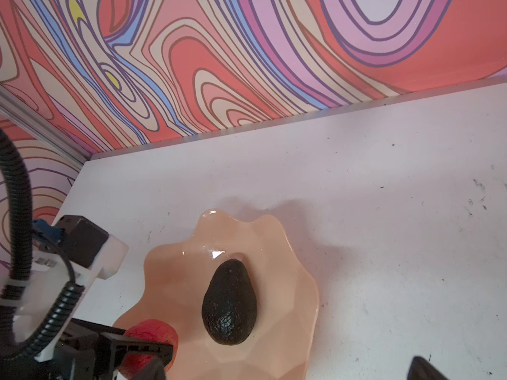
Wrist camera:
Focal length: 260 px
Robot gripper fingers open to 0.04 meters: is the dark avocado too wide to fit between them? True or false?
True
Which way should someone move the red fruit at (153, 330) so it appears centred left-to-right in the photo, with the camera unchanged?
right
